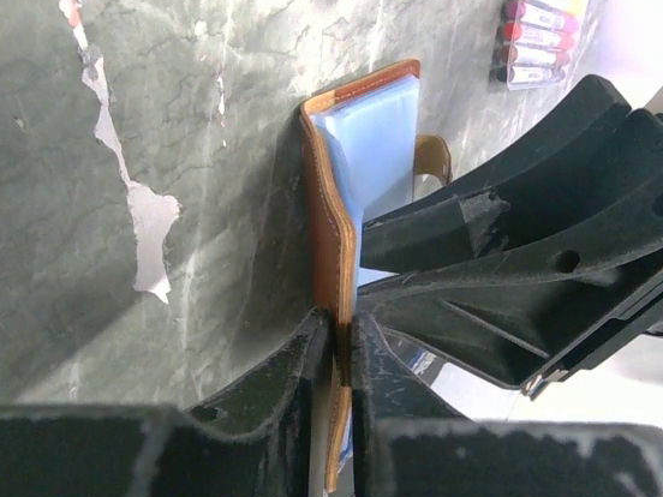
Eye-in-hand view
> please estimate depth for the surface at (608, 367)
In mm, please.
1051 millimetres
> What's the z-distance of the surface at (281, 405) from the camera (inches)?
3.1 inches
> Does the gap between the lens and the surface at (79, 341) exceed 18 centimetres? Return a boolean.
False
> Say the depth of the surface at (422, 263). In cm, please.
20.9 centimetres
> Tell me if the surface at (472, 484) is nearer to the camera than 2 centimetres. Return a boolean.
False
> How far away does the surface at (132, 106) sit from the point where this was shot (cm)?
13.2 centimetres
